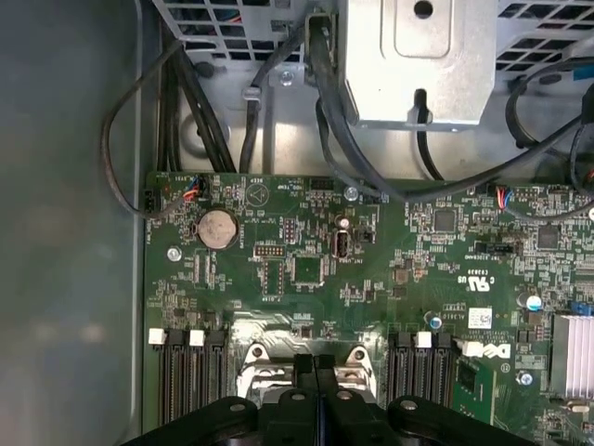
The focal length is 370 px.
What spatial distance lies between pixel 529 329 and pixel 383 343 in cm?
8.2

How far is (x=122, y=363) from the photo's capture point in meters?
0.18

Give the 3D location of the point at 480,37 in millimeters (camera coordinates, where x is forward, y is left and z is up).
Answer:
(116, -59, 60)

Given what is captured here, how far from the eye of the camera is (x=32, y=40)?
0.11 metres

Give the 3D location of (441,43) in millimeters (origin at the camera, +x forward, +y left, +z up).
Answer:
(116, -46, 58)

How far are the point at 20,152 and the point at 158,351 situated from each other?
0.391ft

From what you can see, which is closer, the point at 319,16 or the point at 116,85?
the point at 319,16

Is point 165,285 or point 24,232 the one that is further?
point 165,285

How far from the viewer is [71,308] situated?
0.451ft

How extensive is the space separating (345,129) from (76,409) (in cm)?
15.0

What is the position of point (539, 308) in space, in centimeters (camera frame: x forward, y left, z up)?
(20.2, -13.6, -4.5)

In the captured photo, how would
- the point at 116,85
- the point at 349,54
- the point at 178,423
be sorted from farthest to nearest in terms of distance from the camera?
the point at 116,85 → the point at 349,54 → the point at 178,423

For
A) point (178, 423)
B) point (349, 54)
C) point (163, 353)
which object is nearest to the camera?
point (178, 423)

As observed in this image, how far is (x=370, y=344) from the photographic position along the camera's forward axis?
202 mm

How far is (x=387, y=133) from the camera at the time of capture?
212 millimetres

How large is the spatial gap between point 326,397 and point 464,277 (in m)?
0.12

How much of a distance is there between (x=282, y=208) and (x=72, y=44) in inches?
4.52

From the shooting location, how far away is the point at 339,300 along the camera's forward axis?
0.20m

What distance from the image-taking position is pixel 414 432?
100mm

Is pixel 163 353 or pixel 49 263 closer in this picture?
pixel 49 263

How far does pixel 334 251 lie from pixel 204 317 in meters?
0.08

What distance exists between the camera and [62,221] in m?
0.13

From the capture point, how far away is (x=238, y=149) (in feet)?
0.70
